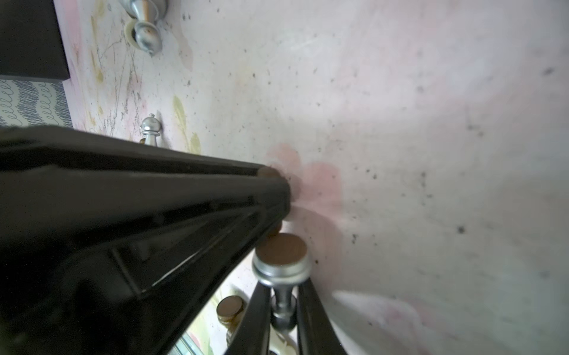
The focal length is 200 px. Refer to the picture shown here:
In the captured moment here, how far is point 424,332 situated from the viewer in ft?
0.218

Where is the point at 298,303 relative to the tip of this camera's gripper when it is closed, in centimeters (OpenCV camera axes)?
(0.6, -0.1, -1.3)

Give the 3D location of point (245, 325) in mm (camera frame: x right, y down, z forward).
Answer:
(-11, 46, 64)

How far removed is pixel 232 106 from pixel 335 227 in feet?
0.253

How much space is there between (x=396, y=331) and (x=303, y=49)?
0.339ft

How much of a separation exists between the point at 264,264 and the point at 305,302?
0.020 m

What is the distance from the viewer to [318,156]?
0.262 ft

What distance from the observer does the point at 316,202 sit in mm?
85

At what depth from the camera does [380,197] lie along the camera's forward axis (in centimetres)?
6.8

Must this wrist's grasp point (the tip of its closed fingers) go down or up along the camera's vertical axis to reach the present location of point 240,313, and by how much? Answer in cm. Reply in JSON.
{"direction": "down", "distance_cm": 3.2}

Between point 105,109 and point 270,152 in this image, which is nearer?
point 270,152

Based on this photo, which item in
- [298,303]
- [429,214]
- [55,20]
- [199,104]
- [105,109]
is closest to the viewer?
[429,214]

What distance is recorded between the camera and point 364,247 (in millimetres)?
74

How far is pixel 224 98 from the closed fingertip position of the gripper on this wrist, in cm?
9.6

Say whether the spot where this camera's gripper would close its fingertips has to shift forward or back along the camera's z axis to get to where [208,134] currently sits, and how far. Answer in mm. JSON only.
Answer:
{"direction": "forward", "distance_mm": 31}

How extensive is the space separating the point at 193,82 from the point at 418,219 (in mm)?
135

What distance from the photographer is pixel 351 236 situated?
7.7 cm

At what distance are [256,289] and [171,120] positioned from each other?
13.4 centimetres

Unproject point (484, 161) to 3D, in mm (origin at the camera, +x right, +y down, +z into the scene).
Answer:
(52, -3, 50)

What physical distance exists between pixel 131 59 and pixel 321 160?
20.7cm

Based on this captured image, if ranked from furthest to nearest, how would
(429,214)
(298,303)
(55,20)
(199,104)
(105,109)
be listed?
(55,20), (105,109), (199,104), (298,303), (429,214)

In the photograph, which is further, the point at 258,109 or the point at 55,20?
the point at 55,20

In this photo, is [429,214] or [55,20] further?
[55,20]

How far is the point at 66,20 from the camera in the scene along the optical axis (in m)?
0.317

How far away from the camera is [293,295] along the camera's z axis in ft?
0.286

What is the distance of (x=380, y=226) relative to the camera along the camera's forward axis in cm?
7.0

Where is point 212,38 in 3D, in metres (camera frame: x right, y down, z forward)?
(-0.037, -0.068, 0.107)
